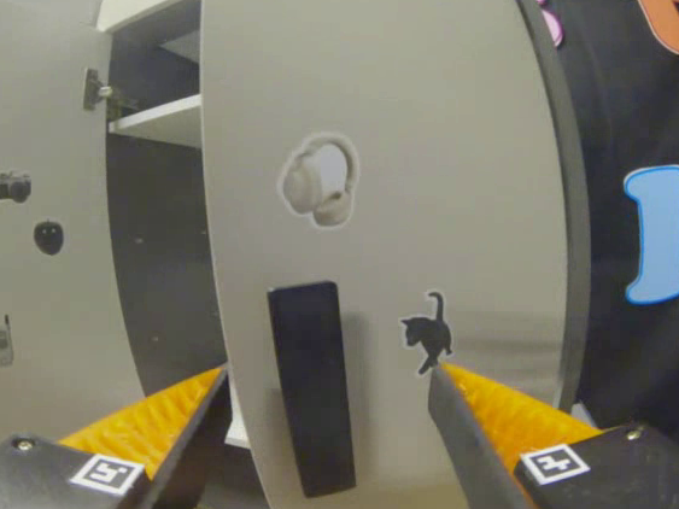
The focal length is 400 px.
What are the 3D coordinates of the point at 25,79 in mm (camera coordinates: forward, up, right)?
(271, 203, -339)

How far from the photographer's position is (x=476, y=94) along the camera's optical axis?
237mm

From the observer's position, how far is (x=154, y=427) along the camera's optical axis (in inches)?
3.90

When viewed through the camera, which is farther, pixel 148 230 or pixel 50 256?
pixel 148 230

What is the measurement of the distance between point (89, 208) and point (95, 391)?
9.73 inches

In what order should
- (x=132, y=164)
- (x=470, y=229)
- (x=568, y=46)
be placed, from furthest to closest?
(x=568, y=46)
(x=132, y=164)
(x=470, y=229)

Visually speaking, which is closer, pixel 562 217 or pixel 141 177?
pixel 562 217

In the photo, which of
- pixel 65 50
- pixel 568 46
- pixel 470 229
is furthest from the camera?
pixel 568 46

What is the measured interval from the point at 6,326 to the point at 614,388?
105.1cm

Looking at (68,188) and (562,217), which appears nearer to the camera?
(562,217)

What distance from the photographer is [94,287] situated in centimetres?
38.4

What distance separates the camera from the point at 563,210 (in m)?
0.273

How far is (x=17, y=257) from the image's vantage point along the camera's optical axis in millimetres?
284

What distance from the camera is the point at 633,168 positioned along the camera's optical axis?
1.939 ft

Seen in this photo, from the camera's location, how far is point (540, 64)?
257 mm

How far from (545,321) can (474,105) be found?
0.196 m

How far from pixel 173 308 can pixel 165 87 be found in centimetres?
39.4

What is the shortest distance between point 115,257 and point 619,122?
91.5cm

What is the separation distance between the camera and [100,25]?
1.240 ft

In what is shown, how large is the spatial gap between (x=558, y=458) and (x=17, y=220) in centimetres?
43.8

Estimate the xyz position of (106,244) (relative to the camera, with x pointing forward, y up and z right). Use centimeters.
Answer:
(40.6, 0.7, -28.0)

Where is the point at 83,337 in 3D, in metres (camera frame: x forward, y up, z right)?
(0.359, -0.115, -0.285)

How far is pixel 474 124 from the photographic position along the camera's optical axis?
0.237m
